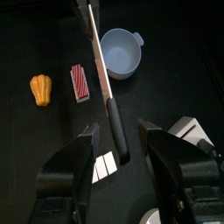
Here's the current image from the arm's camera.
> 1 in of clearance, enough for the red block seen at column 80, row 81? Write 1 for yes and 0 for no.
0
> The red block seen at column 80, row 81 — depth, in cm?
44.6
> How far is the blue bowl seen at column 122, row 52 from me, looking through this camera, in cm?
52.1
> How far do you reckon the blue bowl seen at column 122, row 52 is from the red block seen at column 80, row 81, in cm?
18.4
